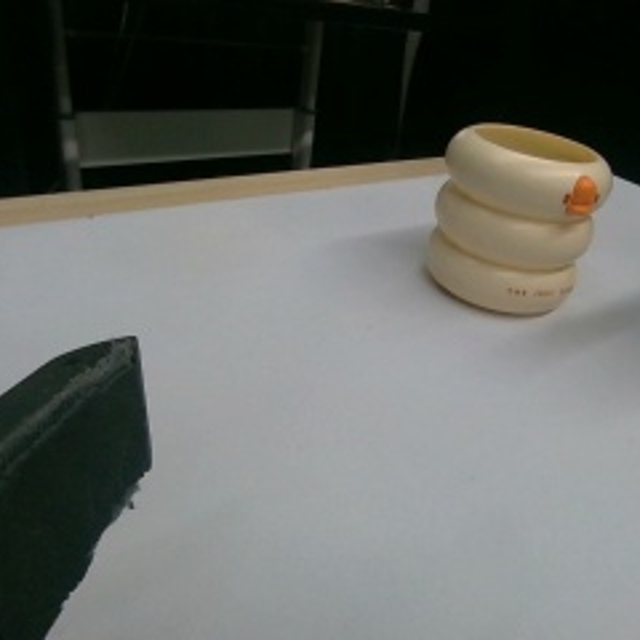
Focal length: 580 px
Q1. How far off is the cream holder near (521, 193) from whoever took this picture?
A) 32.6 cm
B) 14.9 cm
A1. A

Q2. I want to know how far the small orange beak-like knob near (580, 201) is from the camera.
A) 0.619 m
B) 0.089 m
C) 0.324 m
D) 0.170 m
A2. C

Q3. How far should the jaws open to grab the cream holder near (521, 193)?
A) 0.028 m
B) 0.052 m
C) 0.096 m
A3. C

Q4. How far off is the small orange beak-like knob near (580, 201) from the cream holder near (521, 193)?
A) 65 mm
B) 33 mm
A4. B

